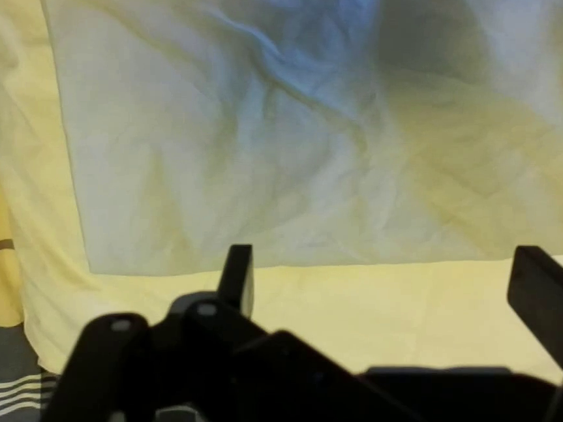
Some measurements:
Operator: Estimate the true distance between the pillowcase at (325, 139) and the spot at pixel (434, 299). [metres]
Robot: Straight line: 0.147 metres.
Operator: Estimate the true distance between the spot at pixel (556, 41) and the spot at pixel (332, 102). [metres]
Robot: Straight line: 0.132 metres.
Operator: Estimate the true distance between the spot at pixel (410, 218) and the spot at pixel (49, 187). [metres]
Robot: Straight line: 0.241 metres.
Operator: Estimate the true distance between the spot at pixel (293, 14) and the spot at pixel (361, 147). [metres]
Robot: Straight line: 0.087 metres.
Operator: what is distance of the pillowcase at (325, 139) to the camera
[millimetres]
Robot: Maybe 293 millimetres.
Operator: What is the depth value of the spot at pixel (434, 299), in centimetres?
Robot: It's about 34.7 centimetres away.
